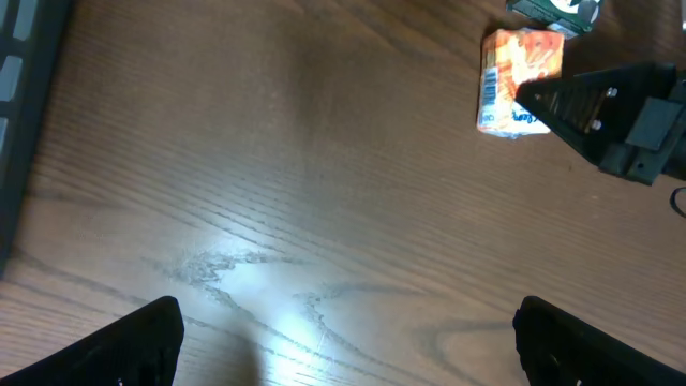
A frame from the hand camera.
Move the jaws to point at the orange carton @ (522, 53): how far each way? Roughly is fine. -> right by 13 centimetres and up by 5 centimetres
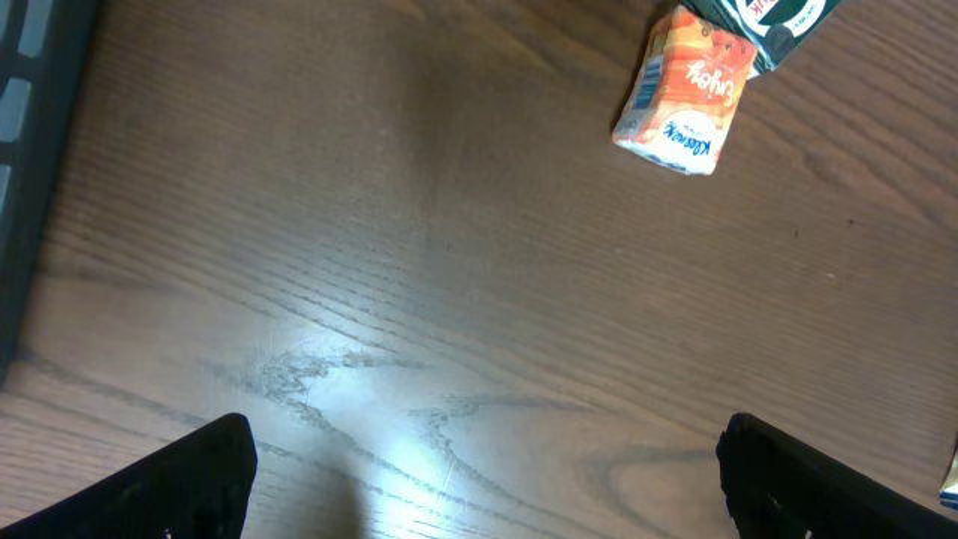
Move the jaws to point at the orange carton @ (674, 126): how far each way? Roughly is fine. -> right by 10 centimetres and up by 3 centimetres
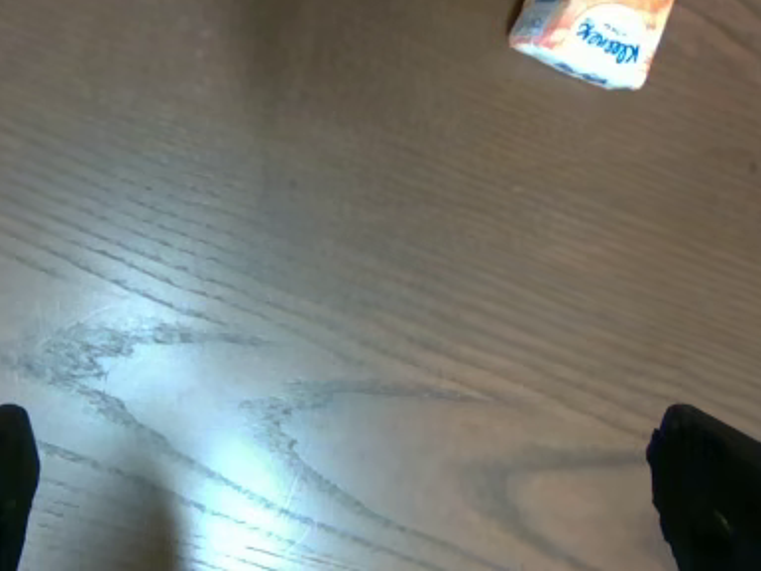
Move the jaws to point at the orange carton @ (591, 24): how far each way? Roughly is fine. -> right by 10 centimetres and up by 3 centimetres
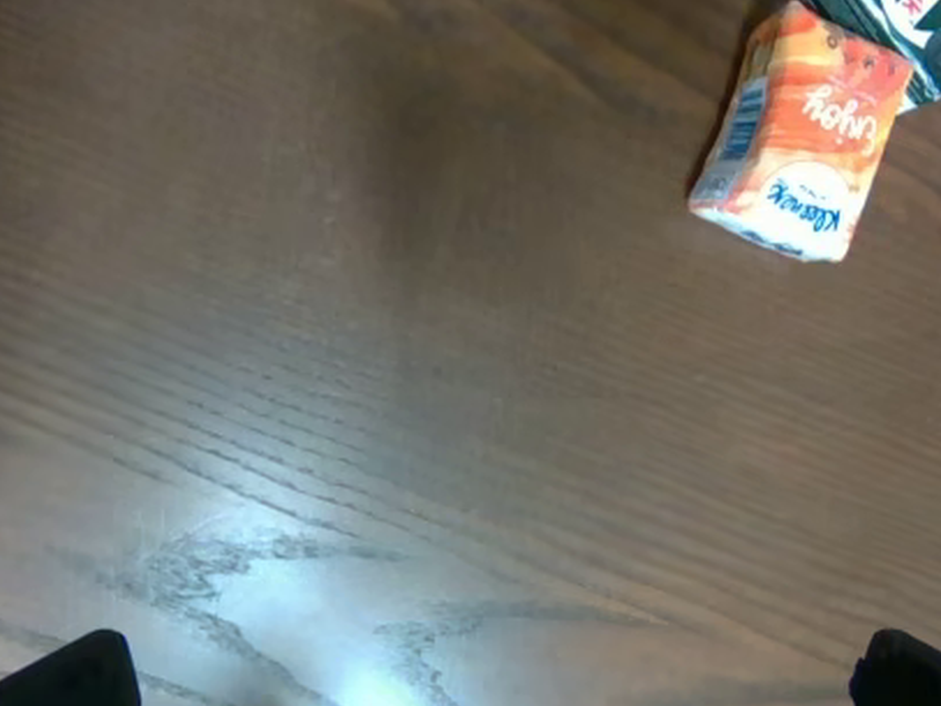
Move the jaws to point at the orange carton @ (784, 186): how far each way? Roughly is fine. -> right by 10 centimetres and up by 3 centimetres
